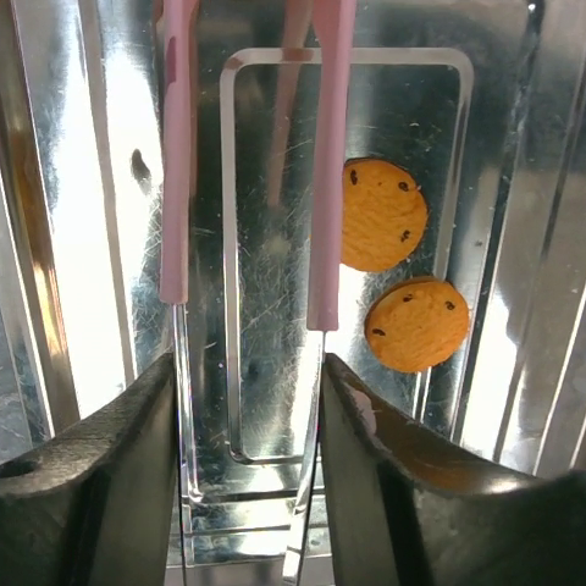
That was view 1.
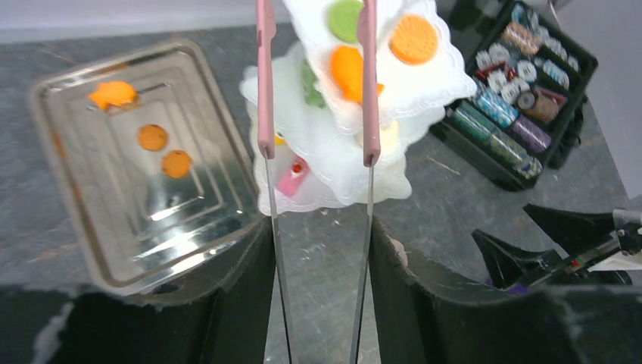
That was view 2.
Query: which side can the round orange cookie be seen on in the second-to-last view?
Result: Right.
